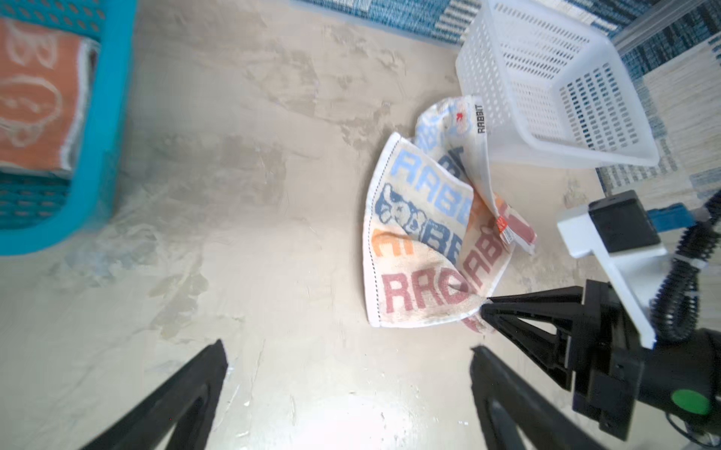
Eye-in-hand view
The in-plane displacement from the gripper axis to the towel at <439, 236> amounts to 5.3 inches to the right and 3.8 inches down.
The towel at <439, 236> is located 11.8 inches from the end effector's fingertips.
